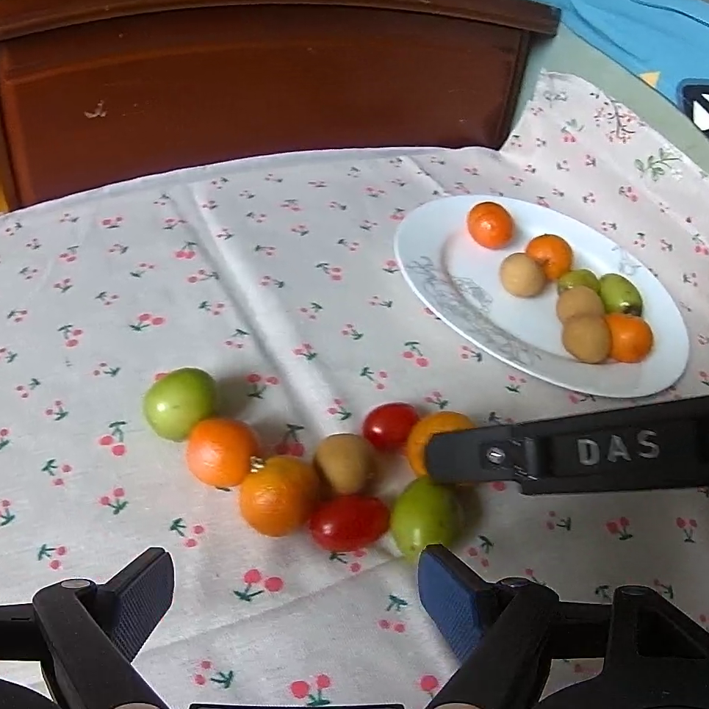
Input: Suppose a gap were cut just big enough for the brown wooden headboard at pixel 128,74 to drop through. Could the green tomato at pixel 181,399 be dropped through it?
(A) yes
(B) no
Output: (A) yes
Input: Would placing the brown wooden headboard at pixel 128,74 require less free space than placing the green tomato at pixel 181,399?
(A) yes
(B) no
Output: (B) no
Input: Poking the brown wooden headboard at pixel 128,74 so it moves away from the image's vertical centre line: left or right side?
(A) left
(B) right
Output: (B) right
